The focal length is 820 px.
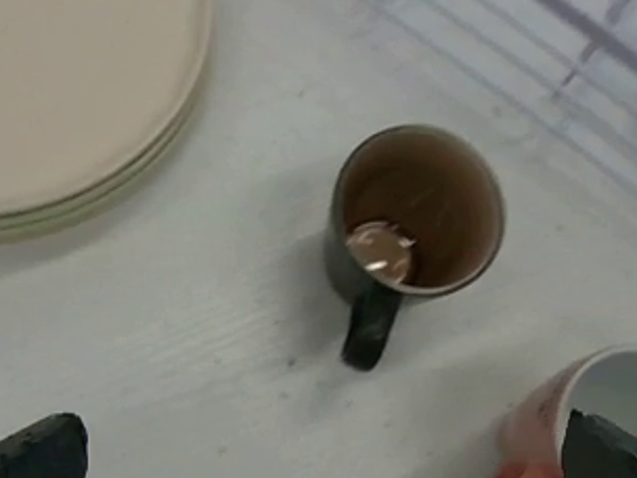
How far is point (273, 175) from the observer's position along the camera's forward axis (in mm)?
397

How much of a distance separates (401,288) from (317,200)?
103 millimetres

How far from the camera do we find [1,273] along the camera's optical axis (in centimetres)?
36.1

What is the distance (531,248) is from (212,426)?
0.587 ft

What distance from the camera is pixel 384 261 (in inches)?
15.24

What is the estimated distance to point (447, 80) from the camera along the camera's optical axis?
1.408ft

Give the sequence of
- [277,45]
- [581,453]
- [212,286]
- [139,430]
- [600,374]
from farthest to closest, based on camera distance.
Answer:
[277,45] → [212,286] → [139,430] → [600,374] → [581,453]

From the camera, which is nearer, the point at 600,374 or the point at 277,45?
the point at 600,374

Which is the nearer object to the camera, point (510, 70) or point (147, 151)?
point (147, 151)

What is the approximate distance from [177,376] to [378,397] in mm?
91

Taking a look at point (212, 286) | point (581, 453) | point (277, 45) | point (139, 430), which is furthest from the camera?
point (277, 45)

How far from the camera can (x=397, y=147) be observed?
33.3cm

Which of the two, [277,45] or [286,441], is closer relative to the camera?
[286,441]

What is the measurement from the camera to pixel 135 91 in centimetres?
35.7

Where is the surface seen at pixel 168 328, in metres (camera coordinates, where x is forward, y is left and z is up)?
(0.365, 0.066, -0.040)

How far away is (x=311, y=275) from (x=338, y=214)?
0.252 ft

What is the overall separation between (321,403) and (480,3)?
0.232 meters

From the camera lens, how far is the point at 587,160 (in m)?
0.428

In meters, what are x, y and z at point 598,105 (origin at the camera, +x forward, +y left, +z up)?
(0.440, -0.150, 0.070)

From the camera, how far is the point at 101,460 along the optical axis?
1.122 ft

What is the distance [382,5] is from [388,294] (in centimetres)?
19.0

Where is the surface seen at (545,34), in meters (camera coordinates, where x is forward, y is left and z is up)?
(0.449, -0.123, 0.109)

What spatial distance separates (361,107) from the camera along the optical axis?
41.6cm
